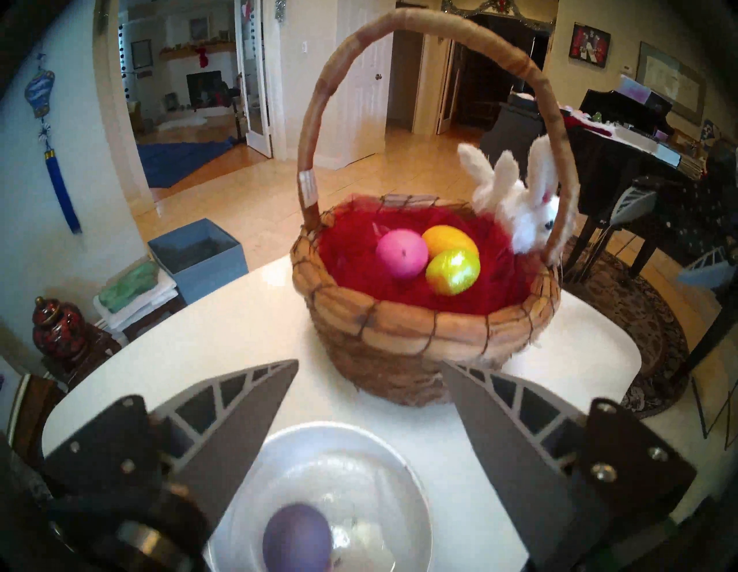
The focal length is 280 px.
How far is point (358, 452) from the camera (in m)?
0.199
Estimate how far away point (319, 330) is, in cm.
24.7
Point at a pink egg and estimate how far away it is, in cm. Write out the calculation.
Position in the image: (401, 249)
Edge pixels: (388, 232), (419, 273)
Size in the image = sqrt((419 - 388)^2 + (273 - 232)^2) = 51 px
Actual size ≈ 4.0 cm
Distance = focal length * actual size / size in the image = 280 * 4.0 / 51 = 22.0 cm
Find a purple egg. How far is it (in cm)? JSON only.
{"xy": [298, 541], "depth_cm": 13.4}
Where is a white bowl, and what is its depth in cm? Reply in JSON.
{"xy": [334, 467], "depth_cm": 20.4}
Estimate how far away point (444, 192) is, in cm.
272.3
